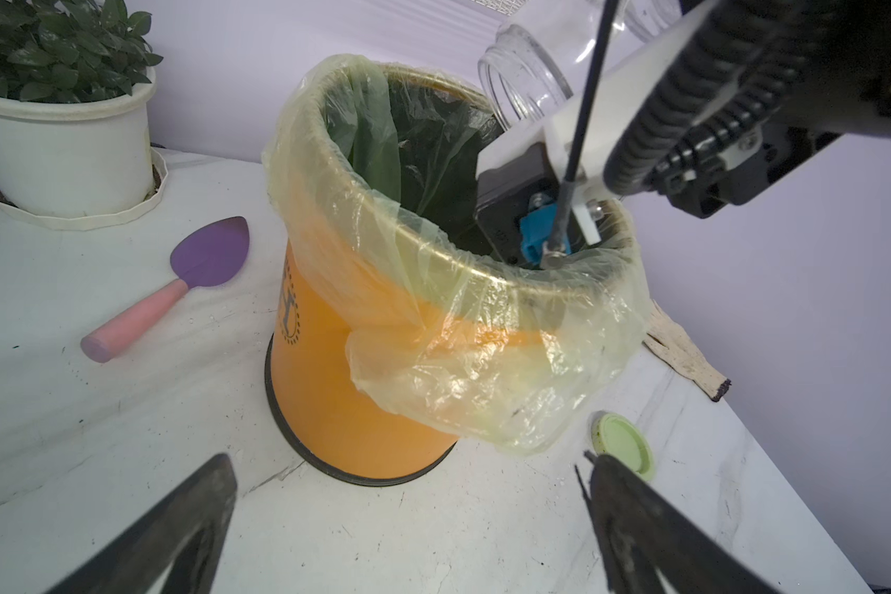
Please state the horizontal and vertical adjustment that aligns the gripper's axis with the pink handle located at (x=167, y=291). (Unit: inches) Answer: Left: 10.0 inches, down: 3.5 inches.
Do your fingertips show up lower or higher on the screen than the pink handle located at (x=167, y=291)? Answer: Lower.
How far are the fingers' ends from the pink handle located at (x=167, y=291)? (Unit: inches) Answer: 14.4 inches.
